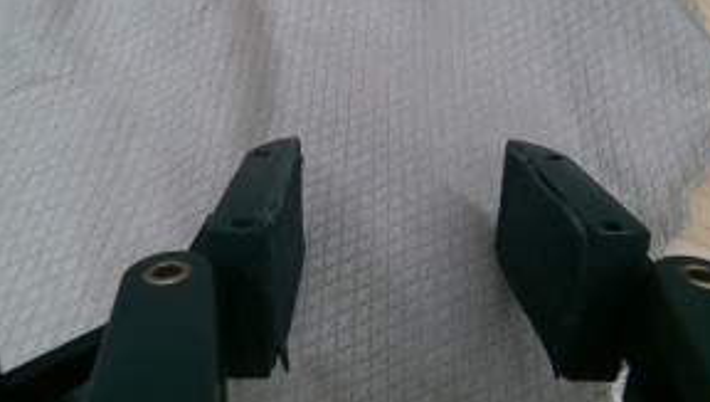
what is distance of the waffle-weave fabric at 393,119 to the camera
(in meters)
From where the picture was taken, the waffle-weave fabric at 393,119 is about 0.125 m away.
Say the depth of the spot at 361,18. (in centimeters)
The depth of the spot at 361,18 is 13.9 cm.
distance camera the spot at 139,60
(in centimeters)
Along the camera's viewing axis, the spot at 139,60 is 13.4 cm out.
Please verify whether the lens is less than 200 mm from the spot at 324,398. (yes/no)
yes
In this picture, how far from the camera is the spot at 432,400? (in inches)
From where the picture was taken, the spot at 432,400 is about 3.9 in away.
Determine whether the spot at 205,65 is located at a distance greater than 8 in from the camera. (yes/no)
no
